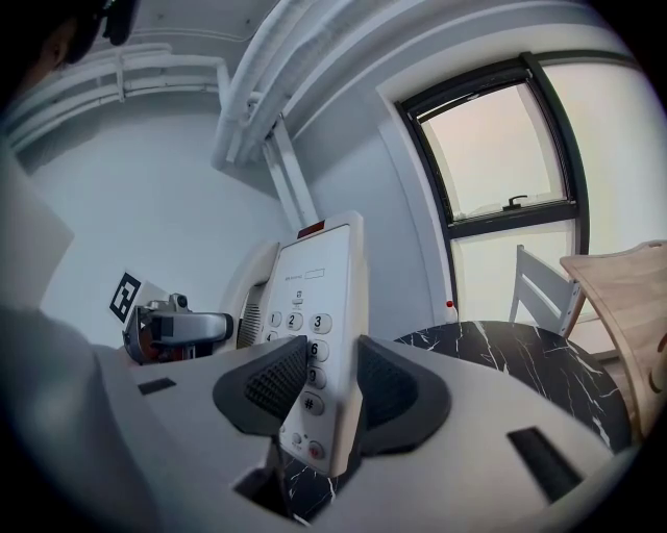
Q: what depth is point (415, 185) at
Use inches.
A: Roughly 27.7 in.
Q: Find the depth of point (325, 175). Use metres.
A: Roughly 1.033 m.
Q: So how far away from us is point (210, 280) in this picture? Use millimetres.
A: Roughly 930 mm.
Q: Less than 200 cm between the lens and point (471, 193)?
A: Yes.
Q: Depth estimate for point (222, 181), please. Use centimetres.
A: Roughly 105.0 cm.
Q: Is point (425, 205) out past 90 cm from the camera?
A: No.
